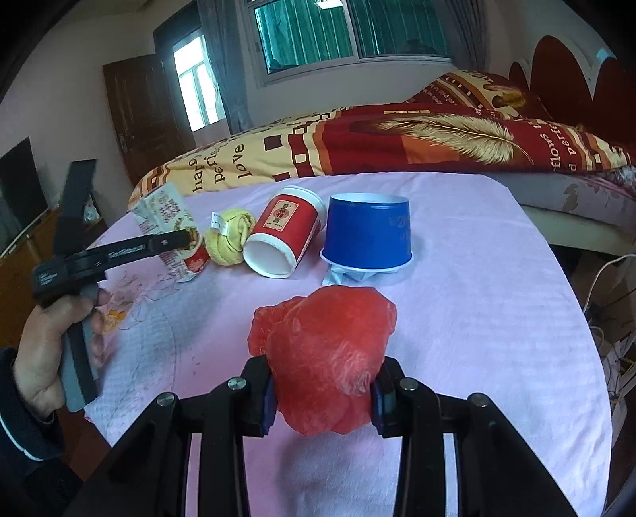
Can you tell how far the crumpled pale scrap near (346, 276) is from the camera, in cm?
20.8

Can you tell how far the red paper cup near (286, 231) is from the camera, in cm?
21.7

Can you tell how far the crumpled red plastic bag near (326, 350) is from the camera, in cm?
8.3

Can you tell how far the point at (403, 349) is from the camera, in cm?
14.8

Can you tell how far the point at (499, 162) is from the camera, in cm?
34.9

Can you tell how far the point at (512, 286) is from the camera, in cm?
16.1

Can you measure the red paper cup near (286, 231) to the point at (512, 286), in cm?
20.9

Give the depth of the point at (254, 450) relative to the camera. Measure in cm.
11.1

